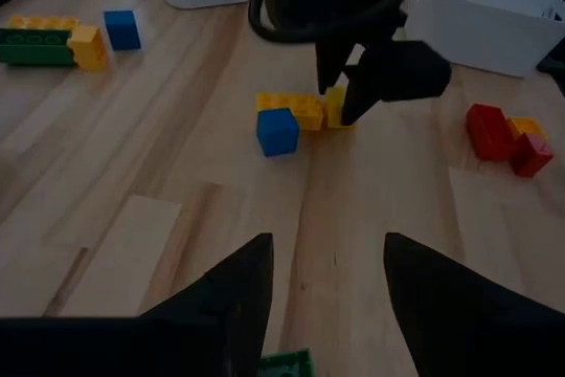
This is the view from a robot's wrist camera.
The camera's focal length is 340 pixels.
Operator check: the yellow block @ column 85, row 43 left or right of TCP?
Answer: Left
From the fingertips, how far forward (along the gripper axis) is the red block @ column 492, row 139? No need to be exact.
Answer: Approx. 24 centimeters
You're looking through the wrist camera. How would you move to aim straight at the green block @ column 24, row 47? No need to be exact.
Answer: Left by 28 centimeters / up by 8 centimeters
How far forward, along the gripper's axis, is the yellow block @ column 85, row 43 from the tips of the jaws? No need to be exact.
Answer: Approx. 26 centimeters
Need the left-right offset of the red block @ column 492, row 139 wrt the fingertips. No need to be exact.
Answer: Right by 18 centimeters
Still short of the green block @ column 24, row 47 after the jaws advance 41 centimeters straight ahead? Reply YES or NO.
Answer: NO
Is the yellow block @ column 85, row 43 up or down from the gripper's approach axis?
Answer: Up
